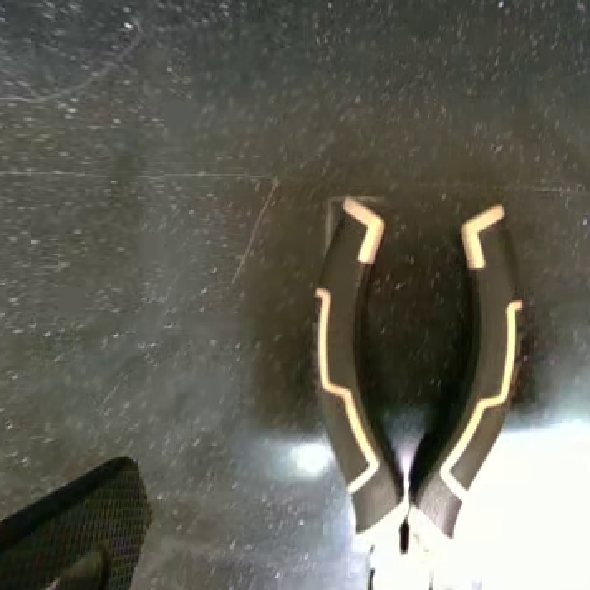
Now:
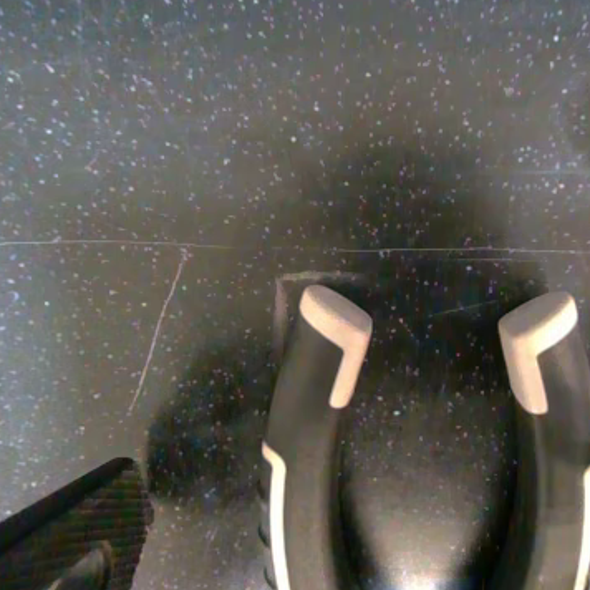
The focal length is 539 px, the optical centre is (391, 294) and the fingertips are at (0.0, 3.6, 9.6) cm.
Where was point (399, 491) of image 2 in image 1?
[399, 339]
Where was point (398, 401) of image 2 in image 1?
[400, 279]
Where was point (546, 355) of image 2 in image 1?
[483, 232]
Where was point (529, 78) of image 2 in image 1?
[482, 85]
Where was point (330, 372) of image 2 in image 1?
[359, 239]
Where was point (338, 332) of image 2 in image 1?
[365, 217]
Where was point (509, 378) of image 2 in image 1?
[465, 253]
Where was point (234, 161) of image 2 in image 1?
[308, 130]
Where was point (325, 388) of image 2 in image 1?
[356, 251]
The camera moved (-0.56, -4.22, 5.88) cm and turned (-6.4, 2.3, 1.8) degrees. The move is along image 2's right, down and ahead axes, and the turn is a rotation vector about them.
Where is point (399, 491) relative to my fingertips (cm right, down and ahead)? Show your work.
Same point in image 1: (399, 339)
Lens distortion: small
Corrected for the turn = (399, 339) rotated by (6.4, -2.3, -1.8) degrees = (378, 279)
Shift in y = 279 − 491 = -212 px
Pixels from centre = 279 − 294 = -15 px
Depth = (focal length × move down − pixels from centre × move ahead) ÷ shift = (539 × (-4.22) − (-15) × 5.88) ÷ (-212) = (-2274.58 − (-88.2)) ÷ (-212) = -2186.38 ÷ (-212) = 10.3 cm
Right of the camera = (x − centre x) × depth ÷ focal length = (399 − 391) × 10.3 ÷ 539 = 0.2 cm
Down from the camera = (y − centre y) × depth ÷ focal length = (491 − 294) × 10.3 ÷ 539 = 3.8 cm
From the fingertips = (right, down, depth) − fingertips = (0.2, 3.8, 10.3) − (0.0, 3.6, 9.6) = (0.2, 0.2, 0.7) cm
If I closed now, would that point be between the fingertips? yes
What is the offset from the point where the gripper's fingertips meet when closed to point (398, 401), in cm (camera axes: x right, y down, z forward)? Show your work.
Same point in image 1: (400, 279)
Lens distortion: small
Corrected for the turn = (400, 279) rotated by (6.4, -2.3, -1.8) degrees = (377, 218)
Shift in y = 218 − 401 = -183 px
Pixels from centre = 218 − 294 = -76 px
Depth = (focal length × move down − pixels from centre × move ahead) ÷ shift = (539 × (-4.22) − (-76) × 5.88) ÷ (-183) = (-2274.58 − (-446.88)) ÷ (-183) = -1827.7 ÷ (-183) = 10.0 cm
Right of the camera = (x − centre x) × depth ÷ focal length = (398 − 391) × 10.0 ÷ 539 = 0.1 cm
Down from the camera = (y − centre y) × depth ÷ focal length = (401 − 294) × 10.0 ÷ 539 = 2.0 cm
From the fingertips = (right, down, depth) − fingertips = (0.1, 2.0, 10.0) − (0.0, 3.6, 9.6) = (0.1, -1.6, 0.4) cm
If I closed now, would that point be between the fingertips? maybe
